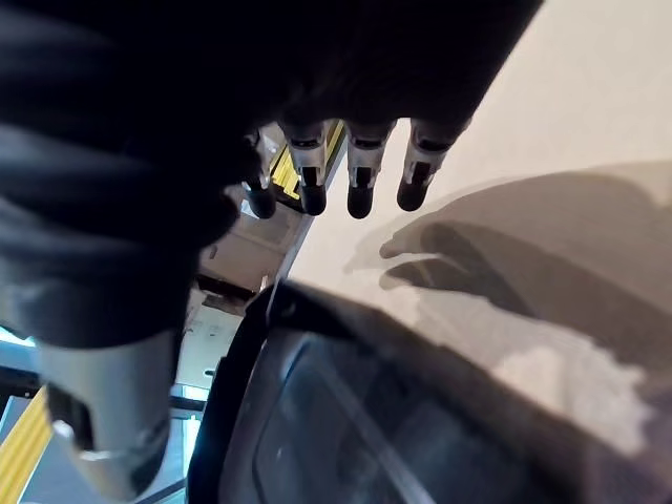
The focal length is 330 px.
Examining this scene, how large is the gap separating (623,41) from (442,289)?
0.109 meters

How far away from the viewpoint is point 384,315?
15.0cm

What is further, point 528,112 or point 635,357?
point 528,112

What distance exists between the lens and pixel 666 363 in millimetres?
75

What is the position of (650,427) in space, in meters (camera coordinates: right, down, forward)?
(0.075, 0.037, 0.074)

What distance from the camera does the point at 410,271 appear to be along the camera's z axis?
0.524 feet

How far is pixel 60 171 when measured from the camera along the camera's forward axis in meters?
0.051

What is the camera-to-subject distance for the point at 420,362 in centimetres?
12.3

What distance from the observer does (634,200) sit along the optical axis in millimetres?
93

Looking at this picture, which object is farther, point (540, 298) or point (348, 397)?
point (348, 397)

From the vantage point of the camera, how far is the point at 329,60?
2.38 inches

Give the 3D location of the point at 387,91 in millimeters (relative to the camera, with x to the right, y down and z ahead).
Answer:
(15, -38, 72)

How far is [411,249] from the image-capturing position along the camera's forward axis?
0.167 m

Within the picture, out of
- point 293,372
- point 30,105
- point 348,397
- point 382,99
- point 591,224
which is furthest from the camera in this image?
point 293,372

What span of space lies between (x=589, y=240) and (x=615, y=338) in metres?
0.030

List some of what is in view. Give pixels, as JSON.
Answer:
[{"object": "cardboard", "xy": [546, 105]}]

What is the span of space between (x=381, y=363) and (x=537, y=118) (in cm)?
11.8

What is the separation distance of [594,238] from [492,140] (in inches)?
2.86
